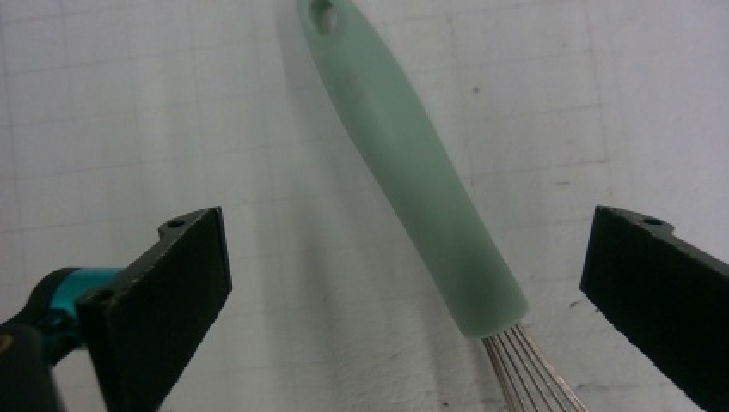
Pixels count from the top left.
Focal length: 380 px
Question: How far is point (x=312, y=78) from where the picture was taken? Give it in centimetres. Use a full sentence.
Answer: Point (x=312, y=78) has a depth from the camera of 13.3 centimetres.

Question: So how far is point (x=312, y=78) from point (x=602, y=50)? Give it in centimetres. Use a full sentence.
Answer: In the real scene, point (x=312, y=78) and point (x=602, y=50) are separated by 10.3 centimetres, point to point.

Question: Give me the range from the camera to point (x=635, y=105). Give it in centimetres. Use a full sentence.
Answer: Along the camera's viewing axis, point (x=635, y=105) is 12.9 centimetres out.

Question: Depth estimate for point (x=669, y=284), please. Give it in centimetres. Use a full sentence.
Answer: From where the picture was taken, point (x=669, y=284) is about 6.9 centimetres away.

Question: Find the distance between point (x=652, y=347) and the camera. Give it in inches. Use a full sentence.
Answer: Relative to the camera, point (x=652, y=347) sits at a depth of 2.9 inches.

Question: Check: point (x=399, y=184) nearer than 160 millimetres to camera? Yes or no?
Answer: Yes

